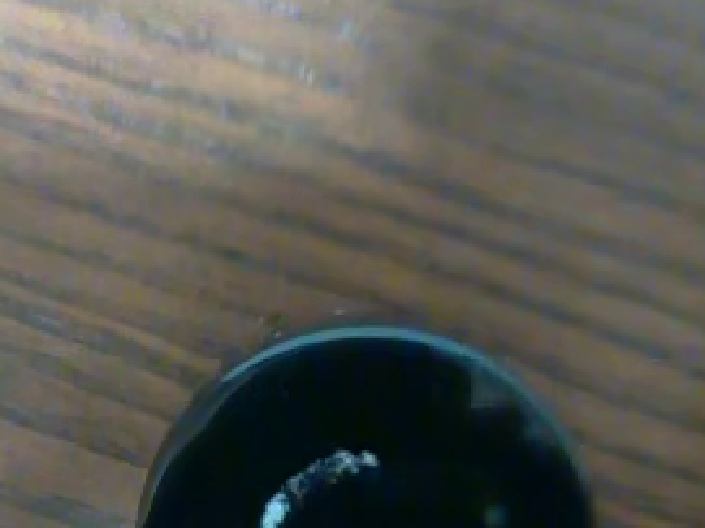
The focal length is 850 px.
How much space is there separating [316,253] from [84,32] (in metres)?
0.037

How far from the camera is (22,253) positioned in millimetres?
98

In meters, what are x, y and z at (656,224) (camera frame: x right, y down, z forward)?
(0.035, -0.004, 0.101)

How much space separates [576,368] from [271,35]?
5.3 cm

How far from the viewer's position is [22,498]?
97 mm

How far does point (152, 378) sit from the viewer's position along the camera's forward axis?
0.322 feet

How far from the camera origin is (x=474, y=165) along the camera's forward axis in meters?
0.100

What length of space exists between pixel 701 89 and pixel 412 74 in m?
0.033

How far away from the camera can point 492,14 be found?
10.1 centimetres

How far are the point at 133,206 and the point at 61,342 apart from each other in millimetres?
18

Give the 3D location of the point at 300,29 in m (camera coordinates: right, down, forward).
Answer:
(-0.006, -0.027, 0.100)

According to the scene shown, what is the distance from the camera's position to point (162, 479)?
0.084 metres

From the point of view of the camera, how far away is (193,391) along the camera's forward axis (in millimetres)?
98

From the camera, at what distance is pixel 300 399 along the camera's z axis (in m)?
0.083

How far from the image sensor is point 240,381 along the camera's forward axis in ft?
0.276

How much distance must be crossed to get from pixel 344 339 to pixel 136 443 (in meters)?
0.031

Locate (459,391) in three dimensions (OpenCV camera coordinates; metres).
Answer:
(0.010, 0.013, 0.084)
